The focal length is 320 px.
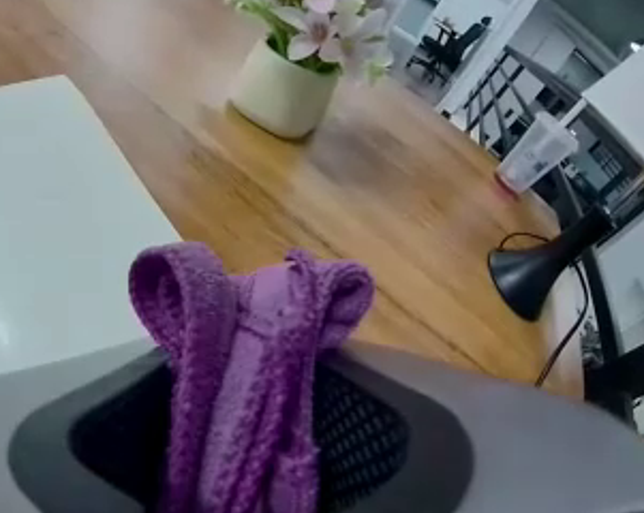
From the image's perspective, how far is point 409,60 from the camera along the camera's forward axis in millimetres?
4114

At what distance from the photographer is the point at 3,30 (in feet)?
0.620

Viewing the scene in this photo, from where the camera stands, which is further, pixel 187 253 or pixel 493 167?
pixel 493 167

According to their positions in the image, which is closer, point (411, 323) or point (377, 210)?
point (411, 323)

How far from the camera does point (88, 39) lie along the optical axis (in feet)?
0.829

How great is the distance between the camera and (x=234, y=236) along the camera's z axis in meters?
0.231

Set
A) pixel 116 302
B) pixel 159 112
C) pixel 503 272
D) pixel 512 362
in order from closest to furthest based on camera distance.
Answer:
pixel 116 302 → pixel 159 112 → pixel 512 362 → pixel 503 272

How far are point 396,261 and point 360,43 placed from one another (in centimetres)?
19.1

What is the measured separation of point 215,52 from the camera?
360mm

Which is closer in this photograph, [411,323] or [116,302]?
[116,302]

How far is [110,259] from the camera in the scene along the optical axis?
4.62 inches

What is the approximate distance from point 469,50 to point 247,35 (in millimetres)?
4638

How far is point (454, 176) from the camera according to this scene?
48.1cm

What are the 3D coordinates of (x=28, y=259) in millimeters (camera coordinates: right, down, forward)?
(-115, 8, 97)

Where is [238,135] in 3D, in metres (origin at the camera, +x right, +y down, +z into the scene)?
(-0.080, -0.117, 0.292)

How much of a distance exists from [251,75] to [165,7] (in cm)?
28.7

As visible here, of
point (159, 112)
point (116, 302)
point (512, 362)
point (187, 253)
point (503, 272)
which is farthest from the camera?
point (503, 272)

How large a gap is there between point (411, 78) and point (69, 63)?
433.8cm

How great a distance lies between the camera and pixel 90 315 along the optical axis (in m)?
0.105

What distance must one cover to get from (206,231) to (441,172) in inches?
14.64

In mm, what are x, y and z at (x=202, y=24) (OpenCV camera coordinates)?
(-175, -359, 392)

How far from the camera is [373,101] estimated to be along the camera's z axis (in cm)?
49.9

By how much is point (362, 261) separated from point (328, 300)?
0.196m
